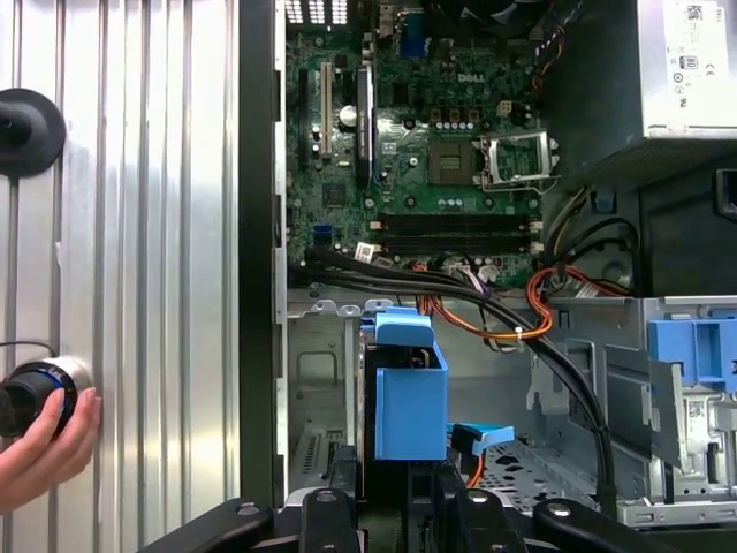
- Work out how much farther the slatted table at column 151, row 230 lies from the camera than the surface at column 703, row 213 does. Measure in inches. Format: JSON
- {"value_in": 2.4}
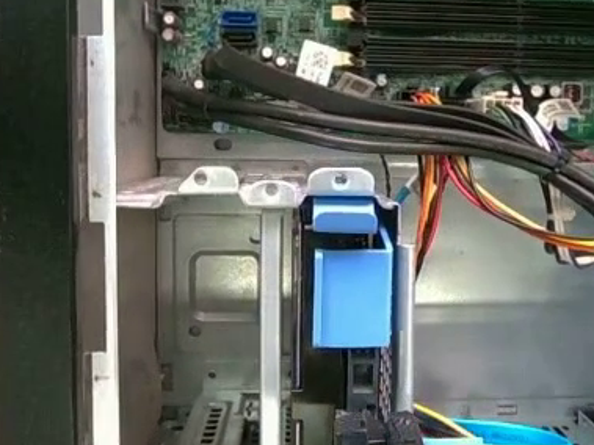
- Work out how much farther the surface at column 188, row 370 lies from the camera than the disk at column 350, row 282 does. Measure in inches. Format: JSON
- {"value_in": 6.4}
